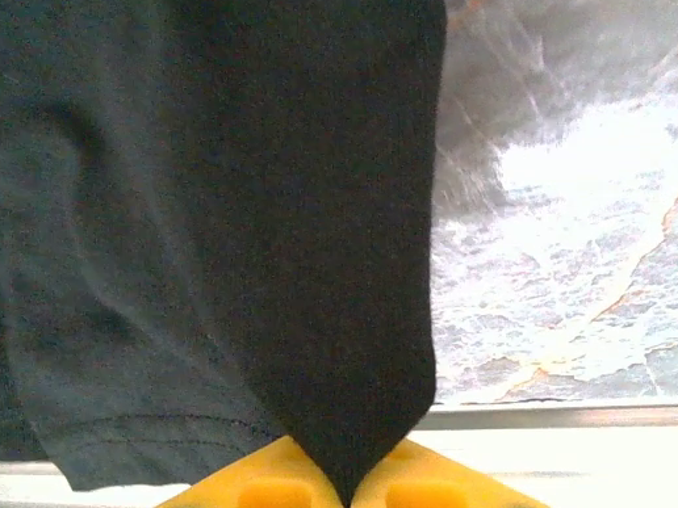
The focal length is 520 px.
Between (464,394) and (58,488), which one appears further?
(58,488)

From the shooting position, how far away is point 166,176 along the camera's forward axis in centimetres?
13.1

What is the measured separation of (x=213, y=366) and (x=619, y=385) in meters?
0.122

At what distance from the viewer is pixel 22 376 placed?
18.9 cm

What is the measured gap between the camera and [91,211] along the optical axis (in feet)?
0.486

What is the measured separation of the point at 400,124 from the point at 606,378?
0.094m

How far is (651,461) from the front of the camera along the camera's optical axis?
0.506ft

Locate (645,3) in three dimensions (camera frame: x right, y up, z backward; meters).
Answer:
(0.058, 0.047, -0.095)

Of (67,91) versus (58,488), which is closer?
(67,91)

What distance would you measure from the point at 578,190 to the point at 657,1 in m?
0.040

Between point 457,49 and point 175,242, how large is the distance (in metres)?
0.085

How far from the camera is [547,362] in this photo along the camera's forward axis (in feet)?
0.475

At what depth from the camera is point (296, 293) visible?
0.135 m

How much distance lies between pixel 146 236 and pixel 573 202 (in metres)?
0.115

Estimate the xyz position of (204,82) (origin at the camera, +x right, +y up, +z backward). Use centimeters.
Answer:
(-3.1, 4.0, -12.0)

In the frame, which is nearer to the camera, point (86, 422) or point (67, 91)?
point (67, 91)

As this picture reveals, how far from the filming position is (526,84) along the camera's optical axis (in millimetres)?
107

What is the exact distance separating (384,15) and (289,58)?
0.074 ft

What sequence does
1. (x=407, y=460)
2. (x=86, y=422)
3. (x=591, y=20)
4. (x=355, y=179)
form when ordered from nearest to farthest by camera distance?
(x=407, y=460)
(x=591, y=20)
(x=355, y=179)
(x=86, y=422)

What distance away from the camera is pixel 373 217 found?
12.6 centimetres

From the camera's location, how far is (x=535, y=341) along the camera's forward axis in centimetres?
14.2

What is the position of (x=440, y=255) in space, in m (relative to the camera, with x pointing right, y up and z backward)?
(0.027, 0.000, -0.134)

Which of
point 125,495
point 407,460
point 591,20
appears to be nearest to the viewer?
point 407,460
